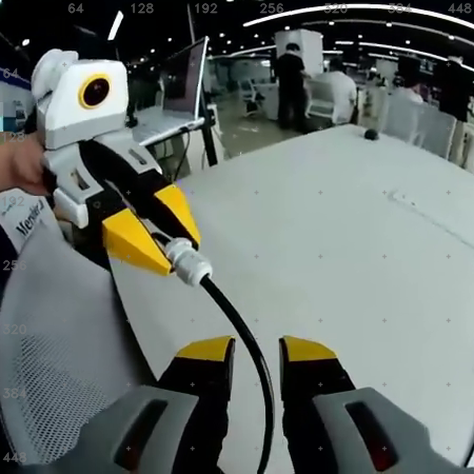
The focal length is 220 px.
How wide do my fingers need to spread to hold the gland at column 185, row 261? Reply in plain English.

2 cm wide.

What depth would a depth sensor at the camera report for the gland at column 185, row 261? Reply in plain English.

Somewhere near 11 cm.

